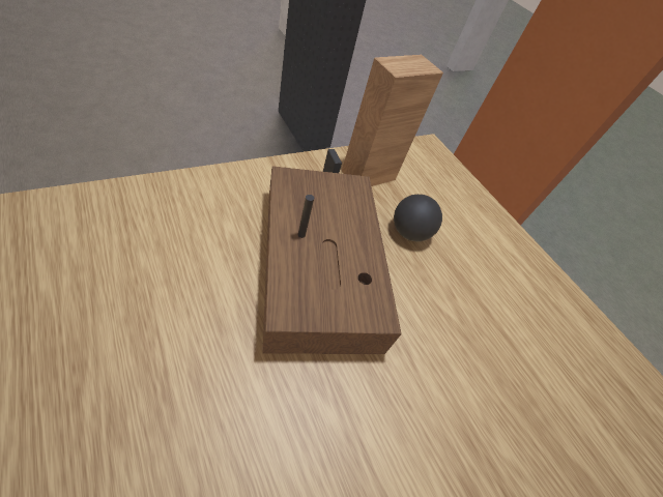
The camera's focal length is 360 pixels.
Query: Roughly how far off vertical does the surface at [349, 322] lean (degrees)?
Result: 90°
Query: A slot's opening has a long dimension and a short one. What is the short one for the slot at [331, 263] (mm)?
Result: 15 millimetres
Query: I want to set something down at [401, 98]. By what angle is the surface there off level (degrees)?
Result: 90°
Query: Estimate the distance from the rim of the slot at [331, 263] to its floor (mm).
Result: 3 millimetres
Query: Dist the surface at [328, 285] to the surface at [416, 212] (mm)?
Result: 143 millimetres
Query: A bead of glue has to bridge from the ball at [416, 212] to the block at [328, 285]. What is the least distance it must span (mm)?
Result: 31 millimetres
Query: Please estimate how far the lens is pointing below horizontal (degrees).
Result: 50°
